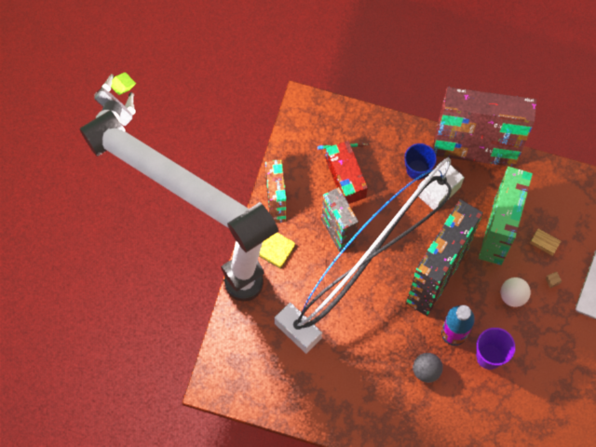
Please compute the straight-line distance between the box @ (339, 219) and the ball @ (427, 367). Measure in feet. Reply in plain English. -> The Euclidean distance from the box @ (339, 219) to the ball @ (427, 367) measures 1.3 feet.
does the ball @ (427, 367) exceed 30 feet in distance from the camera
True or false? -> False
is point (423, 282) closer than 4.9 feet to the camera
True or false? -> False
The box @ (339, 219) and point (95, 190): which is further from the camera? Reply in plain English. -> In terms of distance to the camera, between the box @ (339, 219) and point (95, 190) the larger belongs to point (95, 190).
